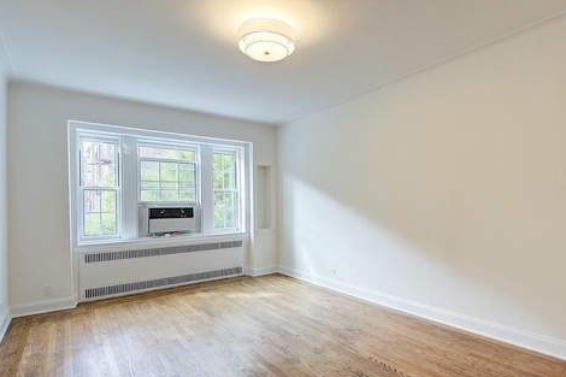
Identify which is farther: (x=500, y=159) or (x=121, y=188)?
(x=121, y=188)

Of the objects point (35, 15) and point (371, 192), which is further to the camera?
point (371, 192)

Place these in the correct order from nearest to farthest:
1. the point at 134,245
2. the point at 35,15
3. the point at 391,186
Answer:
the point at 35,15 → the point at 391,186 → the point at 134,245

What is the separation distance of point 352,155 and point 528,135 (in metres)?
2.14

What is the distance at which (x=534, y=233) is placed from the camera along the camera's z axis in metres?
2.62

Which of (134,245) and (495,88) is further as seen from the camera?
(134,245)

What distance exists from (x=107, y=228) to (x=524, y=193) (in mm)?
5181

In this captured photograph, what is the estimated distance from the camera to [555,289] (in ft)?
8.07

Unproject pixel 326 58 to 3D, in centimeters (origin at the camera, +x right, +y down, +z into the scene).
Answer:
(46, -130, 335)

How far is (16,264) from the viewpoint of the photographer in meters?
4.06

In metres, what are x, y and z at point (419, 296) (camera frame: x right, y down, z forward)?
(1.55, 1.23, 3.51)

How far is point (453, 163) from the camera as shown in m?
3.26

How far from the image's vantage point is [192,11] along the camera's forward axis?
8.60 feet

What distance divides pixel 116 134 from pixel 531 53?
16.6 feet

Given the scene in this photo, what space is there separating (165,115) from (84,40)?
2.05 m

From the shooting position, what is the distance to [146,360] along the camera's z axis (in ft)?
9.07

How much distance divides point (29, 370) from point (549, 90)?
4747mm

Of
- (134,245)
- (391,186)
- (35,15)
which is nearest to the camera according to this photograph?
(35,15)

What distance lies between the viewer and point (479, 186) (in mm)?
3019

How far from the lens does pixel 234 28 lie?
2.83 metres

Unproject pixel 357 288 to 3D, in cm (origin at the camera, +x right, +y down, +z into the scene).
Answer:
(103, 137, 433)

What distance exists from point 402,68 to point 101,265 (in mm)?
4595

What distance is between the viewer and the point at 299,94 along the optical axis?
174 inches
